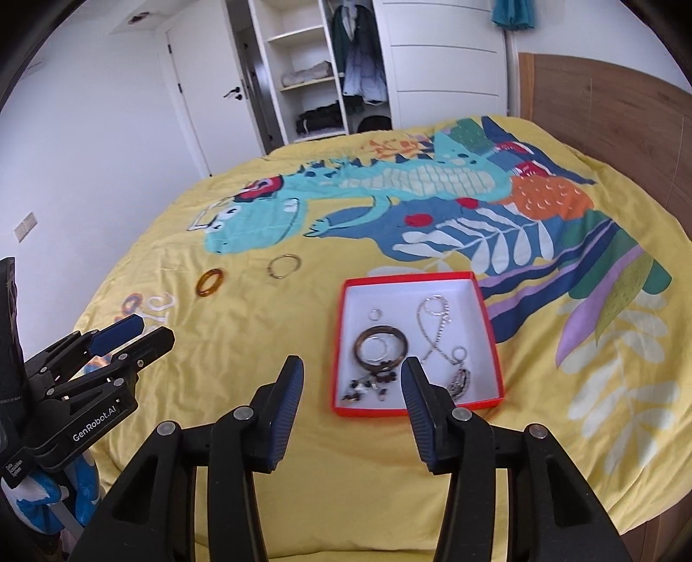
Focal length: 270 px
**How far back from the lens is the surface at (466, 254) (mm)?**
About 453 millimetres.

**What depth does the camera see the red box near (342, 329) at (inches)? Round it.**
About 15 inches.

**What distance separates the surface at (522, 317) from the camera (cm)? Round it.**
About 33 centimetres.

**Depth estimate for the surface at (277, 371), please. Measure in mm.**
About 370 millimetres.

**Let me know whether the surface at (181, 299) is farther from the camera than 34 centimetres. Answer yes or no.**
Yes.

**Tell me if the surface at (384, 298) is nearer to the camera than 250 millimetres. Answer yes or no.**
No.

